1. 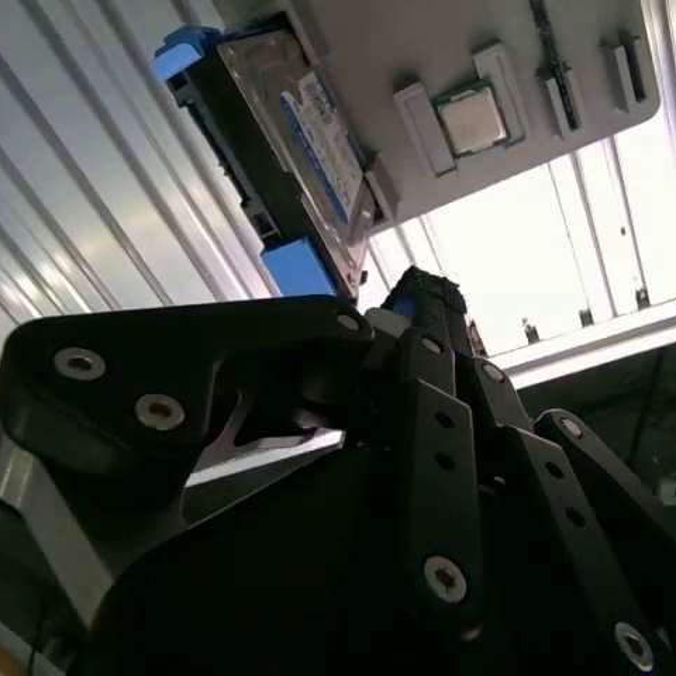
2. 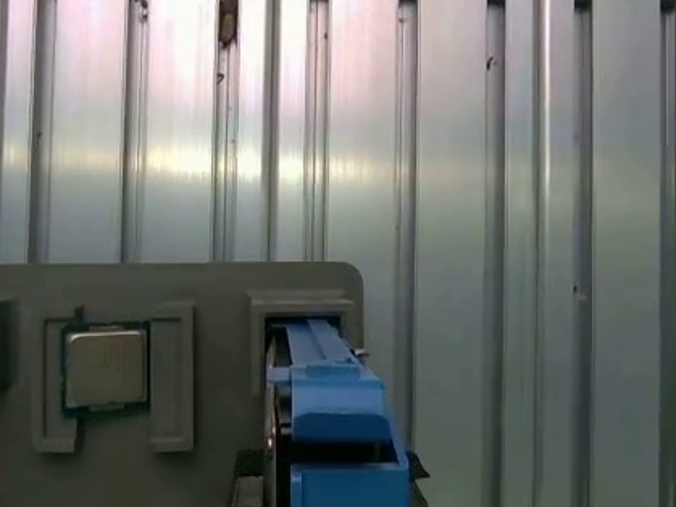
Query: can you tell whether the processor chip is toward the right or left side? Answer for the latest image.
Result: left
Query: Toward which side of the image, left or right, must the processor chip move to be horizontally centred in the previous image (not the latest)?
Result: left
